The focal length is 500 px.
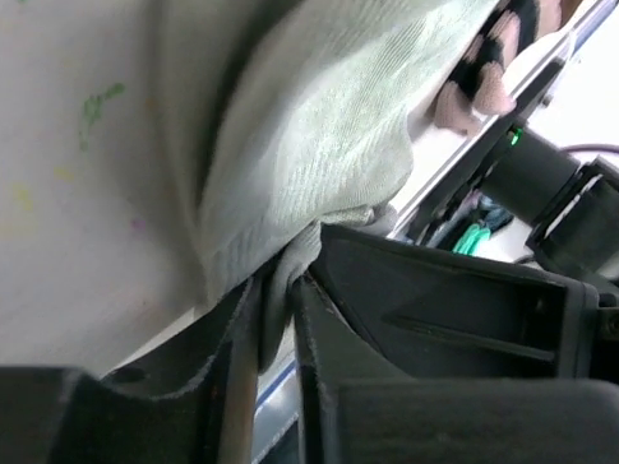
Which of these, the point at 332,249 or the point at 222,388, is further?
the point at 332,249

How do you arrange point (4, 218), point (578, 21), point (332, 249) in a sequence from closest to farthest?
1. point (4, 218)
2. point (332, 249)
3. point (578, 21)

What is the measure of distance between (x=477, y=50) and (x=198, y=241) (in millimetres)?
139

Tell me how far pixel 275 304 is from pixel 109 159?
0.247 ft

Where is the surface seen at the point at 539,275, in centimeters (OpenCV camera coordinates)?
(6.8, 1.3, 14.9)

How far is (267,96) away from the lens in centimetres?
8.5

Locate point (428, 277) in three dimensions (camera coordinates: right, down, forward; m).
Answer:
(0.036, 0.014, 0.152)

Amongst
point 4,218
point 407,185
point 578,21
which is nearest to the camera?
point 4,218

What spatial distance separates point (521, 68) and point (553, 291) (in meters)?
0.227

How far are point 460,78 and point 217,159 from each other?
137 millimetres

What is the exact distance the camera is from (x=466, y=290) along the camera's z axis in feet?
0.500

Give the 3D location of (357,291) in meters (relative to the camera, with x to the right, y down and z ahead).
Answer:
(0.014, 0.018, 0.149)

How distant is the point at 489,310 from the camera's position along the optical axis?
15.2 cm

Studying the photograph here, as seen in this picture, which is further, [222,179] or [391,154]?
[391,154]

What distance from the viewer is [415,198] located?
324 millimetres

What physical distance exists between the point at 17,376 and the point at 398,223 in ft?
1.018

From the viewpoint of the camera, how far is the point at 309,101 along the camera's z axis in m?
0.099

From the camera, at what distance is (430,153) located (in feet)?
0.876

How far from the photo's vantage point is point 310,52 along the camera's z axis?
0.083 metres

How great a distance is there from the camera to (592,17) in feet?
1.463

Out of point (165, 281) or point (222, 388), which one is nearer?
point (222, 388)

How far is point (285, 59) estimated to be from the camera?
8.2 cm

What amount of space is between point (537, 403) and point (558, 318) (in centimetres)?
12.5
